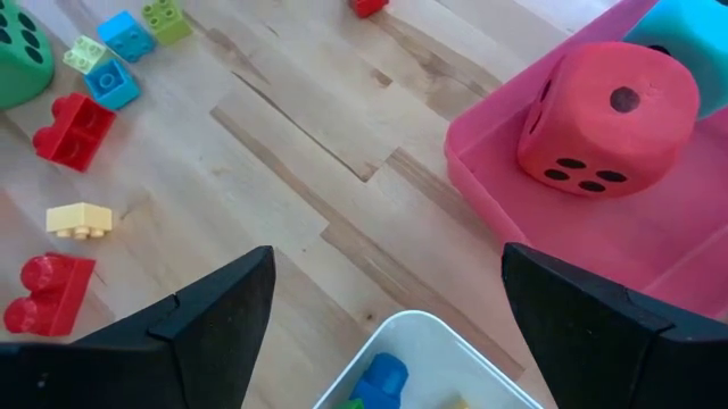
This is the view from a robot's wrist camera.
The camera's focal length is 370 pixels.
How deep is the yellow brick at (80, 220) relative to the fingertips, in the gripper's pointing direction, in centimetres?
17.2cm from the fingertips.
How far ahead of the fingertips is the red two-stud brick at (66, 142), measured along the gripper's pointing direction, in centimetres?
21.6cm along the approach axis.
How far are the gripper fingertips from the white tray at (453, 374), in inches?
Something like 7.8in.
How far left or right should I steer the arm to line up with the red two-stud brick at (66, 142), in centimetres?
26.5cm left, more or less.
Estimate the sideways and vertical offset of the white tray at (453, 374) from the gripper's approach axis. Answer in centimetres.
Move 5.5cm right and 15.5cm down.
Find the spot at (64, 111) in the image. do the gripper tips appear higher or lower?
In the image, the gripper tips appear lower than the spot at (64, 111).
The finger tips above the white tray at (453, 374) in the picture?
Yes.
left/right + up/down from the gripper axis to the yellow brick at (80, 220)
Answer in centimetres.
You'd move 23.7cm left and 6.0cm down.
